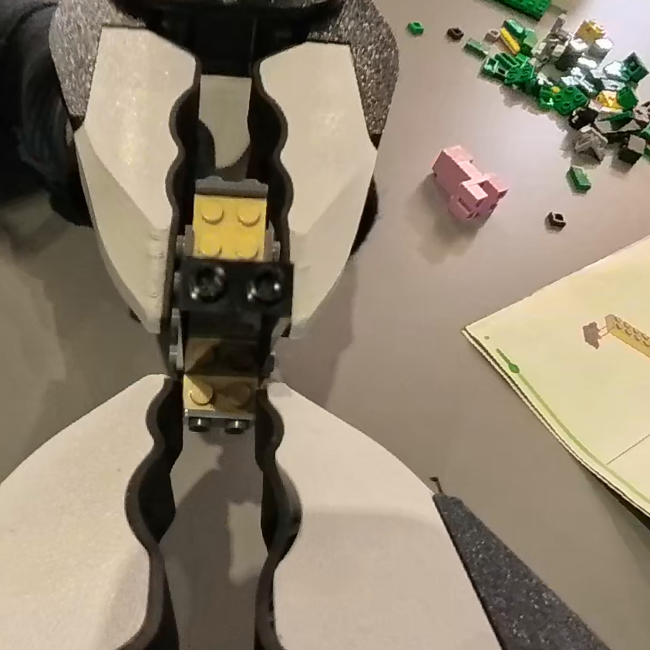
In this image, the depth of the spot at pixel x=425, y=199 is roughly 36.4 centimeters.
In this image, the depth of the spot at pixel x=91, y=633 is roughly 6.3 centimeters.
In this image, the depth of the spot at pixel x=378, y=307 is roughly 30.5 centimeters.
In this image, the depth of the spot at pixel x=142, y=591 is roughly 7.0 centimeters.
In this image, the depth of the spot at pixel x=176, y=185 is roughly 15.1 centimeters.
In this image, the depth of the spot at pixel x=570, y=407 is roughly 30.1 centimeters.
